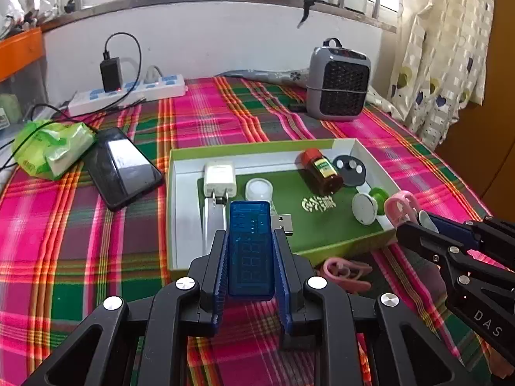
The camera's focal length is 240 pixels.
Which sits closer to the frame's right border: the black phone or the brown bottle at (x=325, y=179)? The brown bottle.
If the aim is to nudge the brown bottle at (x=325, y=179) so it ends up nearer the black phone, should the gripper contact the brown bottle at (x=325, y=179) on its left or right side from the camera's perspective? Right.
